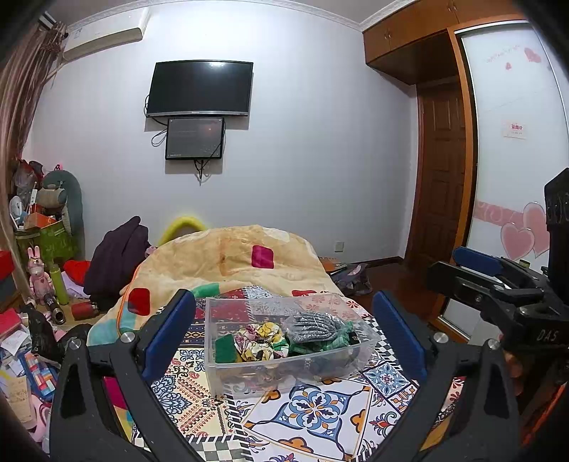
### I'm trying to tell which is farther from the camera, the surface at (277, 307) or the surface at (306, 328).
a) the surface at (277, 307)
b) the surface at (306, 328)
a)

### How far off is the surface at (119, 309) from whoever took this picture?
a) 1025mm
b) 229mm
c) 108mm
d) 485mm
d)

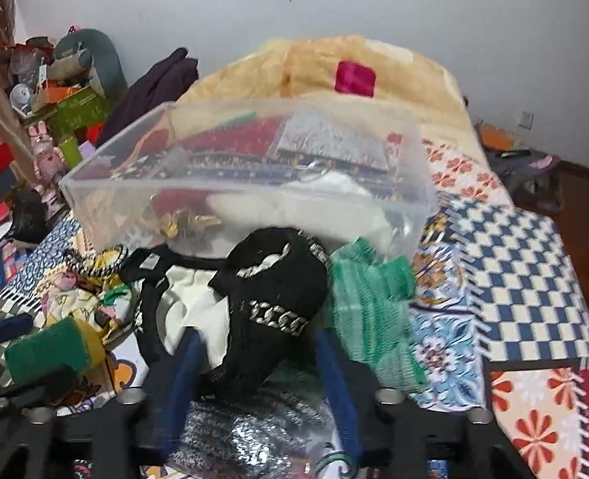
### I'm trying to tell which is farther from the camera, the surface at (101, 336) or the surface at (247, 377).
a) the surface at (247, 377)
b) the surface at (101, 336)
b)

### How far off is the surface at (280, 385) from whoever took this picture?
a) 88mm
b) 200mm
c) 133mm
c)

